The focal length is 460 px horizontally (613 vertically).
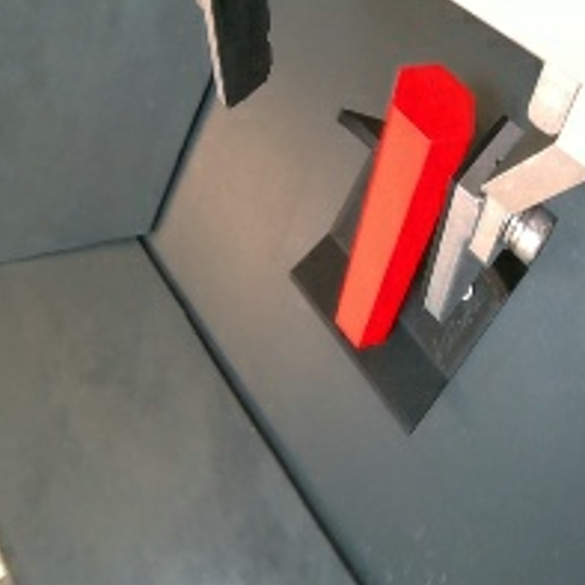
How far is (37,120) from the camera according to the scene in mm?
412

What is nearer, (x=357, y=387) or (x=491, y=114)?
(x=491, y=114)

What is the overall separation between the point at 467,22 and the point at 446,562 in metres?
0.284

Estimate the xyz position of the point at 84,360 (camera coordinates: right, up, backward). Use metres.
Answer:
(-0.193, -0.047, -0.440)

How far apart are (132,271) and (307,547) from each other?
0.258 meters

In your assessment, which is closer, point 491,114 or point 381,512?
point 491,114

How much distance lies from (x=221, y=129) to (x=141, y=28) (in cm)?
8.9

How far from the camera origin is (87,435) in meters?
0.418

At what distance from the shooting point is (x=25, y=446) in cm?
41.7

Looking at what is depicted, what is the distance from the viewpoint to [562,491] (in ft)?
0.952

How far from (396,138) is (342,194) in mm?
147

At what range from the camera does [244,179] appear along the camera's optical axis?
402 millimetres

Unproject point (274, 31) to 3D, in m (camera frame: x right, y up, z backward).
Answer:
(-0.014, 0.159, -0.367)

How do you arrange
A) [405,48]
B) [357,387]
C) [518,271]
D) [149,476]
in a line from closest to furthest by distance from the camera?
[518,271], [405,48], [357,387], [149,476]

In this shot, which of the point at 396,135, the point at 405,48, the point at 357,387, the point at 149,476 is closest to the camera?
the point at 396,135

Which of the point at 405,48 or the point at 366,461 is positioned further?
the point at 366,461

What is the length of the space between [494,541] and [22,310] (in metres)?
0.440

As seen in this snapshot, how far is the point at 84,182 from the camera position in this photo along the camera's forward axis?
0.442 m

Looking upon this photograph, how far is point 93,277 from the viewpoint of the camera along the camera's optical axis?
468 mm

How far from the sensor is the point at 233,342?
43.0 centimetres

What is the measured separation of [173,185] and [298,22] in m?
0.173

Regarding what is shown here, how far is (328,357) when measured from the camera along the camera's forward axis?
37.6 centimetres

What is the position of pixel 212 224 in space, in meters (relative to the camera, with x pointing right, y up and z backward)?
(-0.073, 0.047, -0.428)
